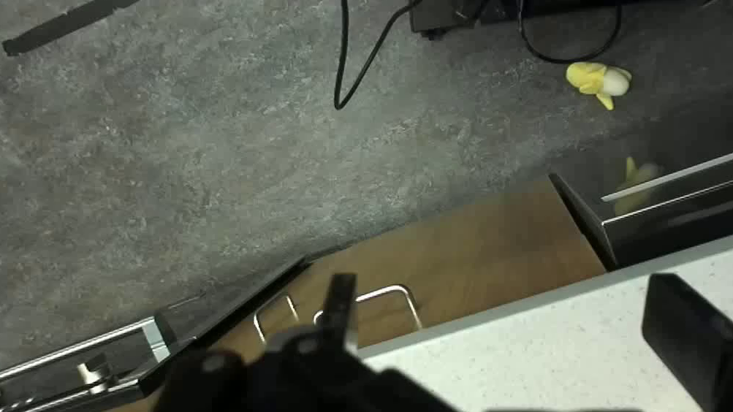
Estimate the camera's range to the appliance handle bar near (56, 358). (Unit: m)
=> About 0.87 m from the camera.
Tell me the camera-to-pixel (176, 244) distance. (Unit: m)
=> Depth: 1.45 m.
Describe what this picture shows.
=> A tilted view looks down past a pale countertop, wooden cabinet fronts and dark appliances with metal bars to a grey floor, where a small yellow and white object lies near black cables.
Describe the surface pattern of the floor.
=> The floor has a mottled pattern in shades of grey.
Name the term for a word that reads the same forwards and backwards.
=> A palindrome
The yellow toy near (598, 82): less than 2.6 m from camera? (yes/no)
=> yes
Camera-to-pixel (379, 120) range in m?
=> 1.26 m, roughly.
